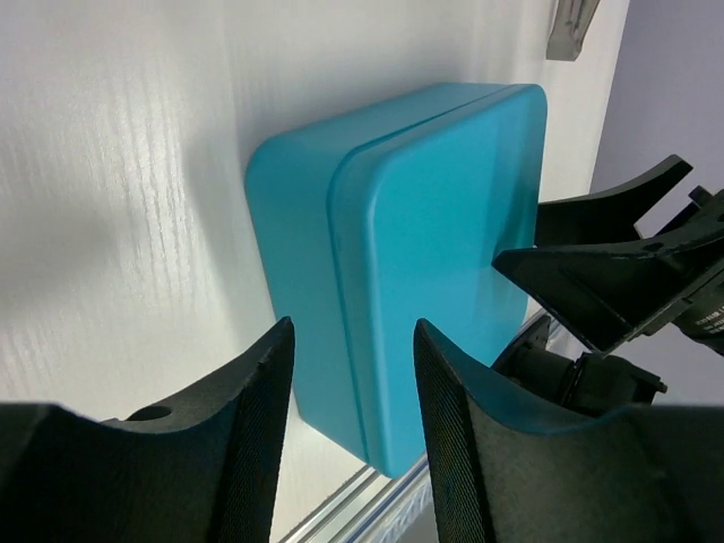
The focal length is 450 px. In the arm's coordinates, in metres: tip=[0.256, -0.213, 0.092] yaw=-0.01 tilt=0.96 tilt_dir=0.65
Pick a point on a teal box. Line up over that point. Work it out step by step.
Teal box: at (386, 204)
Going straight down, the gripper lands at: (221, 274)
Offset right in the image ≈ 0.031 m
Offset up in the image ≈ 0.035 m
Image right, in the arm's axes = (cos(yaw), sin(yaw)) = (cos(-0.01), sin(-0.01)) = (1.000, -0.010)
Image up, in the arm's axes = (-sin(yaw), cos(yaw)) = (0.010, 1.000)
Move = offset right × image right + offset up × image up = 0.031 × (1.000, -0.010) + 0.035 × (0.010, 1.000) = (0.031, 0.035) m
Target = tip + move = (0.256, -0.213) + (0.031, 0.035) = (0.287, -0.178) m
Distance to move = √(0.031² + 0.035²) = 0.047 m
Lined up to begin with (within 0.02 m)? 0.047 ≥ 0.02, so no
